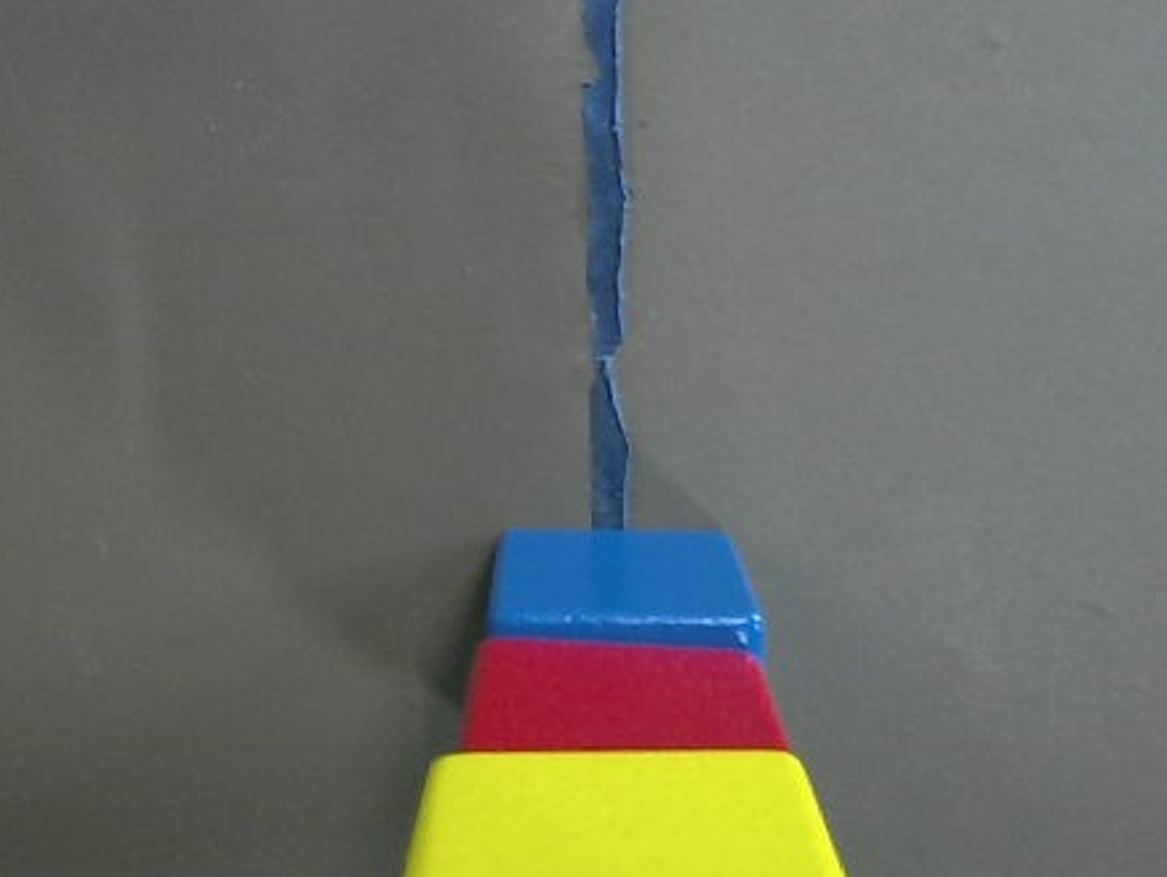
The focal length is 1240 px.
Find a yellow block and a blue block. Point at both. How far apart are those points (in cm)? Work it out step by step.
Yellow block: at (672, 814), depth ≈ 16.5 cm
Blue block: at (590, 587), depth ≈ 23.4 cm
Difference across the image ≈ 1.8 cm
Depth difference = 23.4 - 16.5 = 6.9 cm
Total distance = sqrt(difference across the image^2 + depth difference^2) = sqrt(1.8^2 + 6.9^2) = 7.1 cm
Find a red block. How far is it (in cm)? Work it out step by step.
Pixel: (542, 694)
Edges: (470, 694), (771, 694)
Apparent span = 771 - 470 = 301 px
Physical span ≈ 4.9 cm
Distance = focal length * physical span / apparent span = 1240 * 4.9 / 301 = 20.2 cm
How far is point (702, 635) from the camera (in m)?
0.218
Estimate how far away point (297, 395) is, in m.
0.262
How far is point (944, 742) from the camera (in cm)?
27.8
